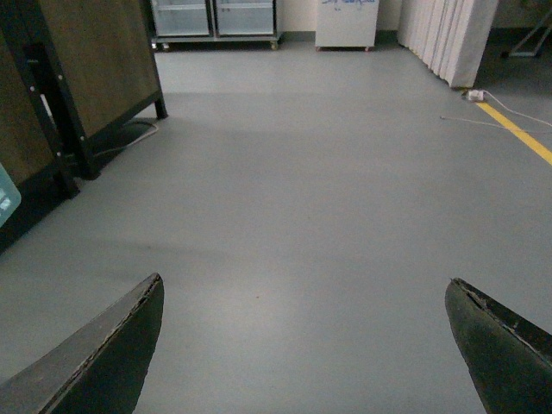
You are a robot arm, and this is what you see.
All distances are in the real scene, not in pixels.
[request] Calculate the distance from pixel 511,335 to pixel 147,362.
[reply] Looks like 3.4 inches.
[request] Could you tell me how far apart pixel 523,377 and pixel 58,158 really are?
[reply] ~51.5 inches
[request] Estimate, in the real 3D scene, the distance from pixel 62,141 to pixel 475,321.
[reply] They're about 54.9 inches apart.
[request] Determine whether pixel 62,141 or pixel 147,362 is closer to the camera.
[reply] Closer: pixel 147,362
[request] From where the camera is, is pixel 511,335 the more distant one compared to pixel 58,158?
[reply] No
[request] Does the gap between the lens and pixel 523,377 exceed 5 inches?
[reply] No
[request] does pixel 475,321 exceed 5 inches in distance from the camera
[reply] No
[request] Estimate the camera's range to pixel 508,382.
[reply] Approximately 3.0 inches.
